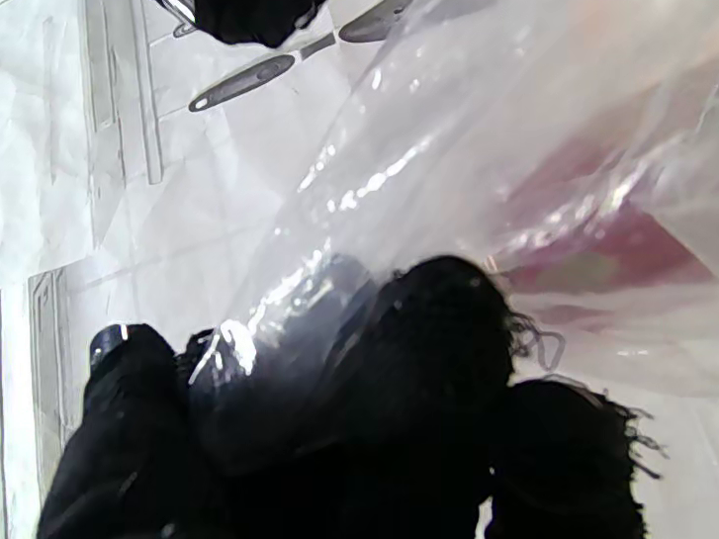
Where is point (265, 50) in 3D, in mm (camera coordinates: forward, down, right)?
(630, -250, -110)

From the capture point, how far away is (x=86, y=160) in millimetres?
640

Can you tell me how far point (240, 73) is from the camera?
629 mm

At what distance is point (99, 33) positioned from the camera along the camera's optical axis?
27.11 inches

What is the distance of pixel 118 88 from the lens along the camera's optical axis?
2.169 feet

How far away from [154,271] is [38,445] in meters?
0.233

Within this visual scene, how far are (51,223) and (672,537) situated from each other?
696mm

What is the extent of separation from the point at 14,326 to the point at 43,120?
0.908 feet

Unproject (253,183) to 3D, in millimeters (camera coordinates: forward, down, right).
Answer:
(584, -93, -116)

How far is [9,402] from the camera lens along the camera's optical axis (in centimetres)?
56.2

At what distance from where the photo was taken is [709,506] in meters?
0.440

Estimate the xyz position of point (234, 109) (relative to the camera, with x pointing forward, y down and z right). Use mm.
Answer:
(618, -183, -144)

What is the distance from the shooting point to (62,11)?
70.9 cm

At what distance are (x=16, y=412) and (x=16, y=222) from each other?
242 millimetres

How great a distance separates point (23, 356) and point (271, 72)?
43.6 centimetres

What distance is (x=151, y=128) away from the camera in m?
0.636

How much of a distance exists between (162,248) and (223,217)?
0.259 feet

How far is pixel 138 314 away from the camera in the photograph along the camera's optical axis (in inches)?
22.30
